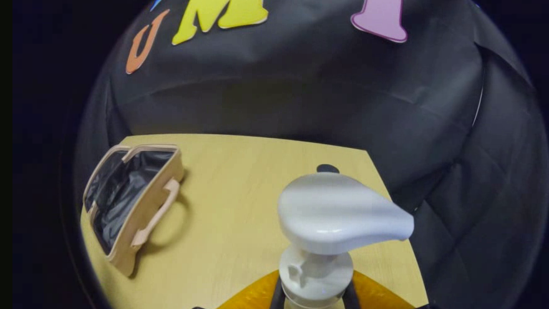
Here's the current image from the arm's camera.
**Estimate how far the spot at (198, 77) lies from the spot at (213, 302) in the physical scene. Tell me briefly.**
Roughly 65.0 cm.

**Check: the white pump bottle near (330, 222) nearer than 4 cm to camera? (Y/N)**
N

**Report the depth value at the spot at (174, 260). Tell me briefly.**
Looks like 24.5 cm.

